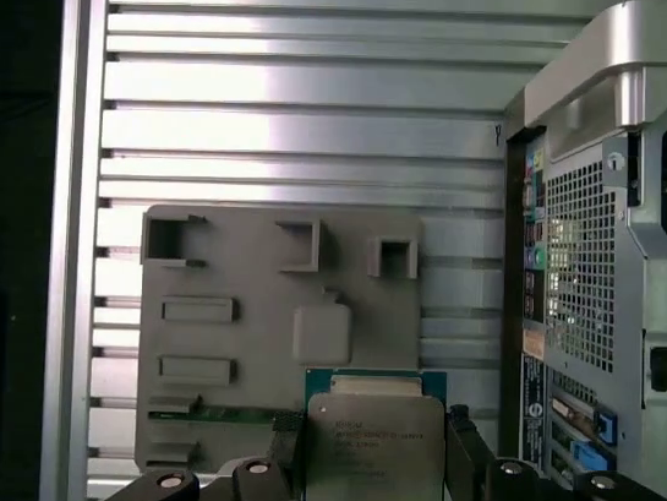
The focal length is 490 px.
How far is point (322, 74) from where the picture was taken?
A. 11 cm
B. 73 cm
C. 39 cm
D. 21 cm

C. 39 cm

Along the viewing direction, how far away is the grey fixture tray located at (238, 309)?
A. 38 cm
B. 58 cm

A. 38 cm

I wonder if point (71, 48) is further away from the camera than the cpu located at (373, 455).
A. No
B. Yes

B. Yes

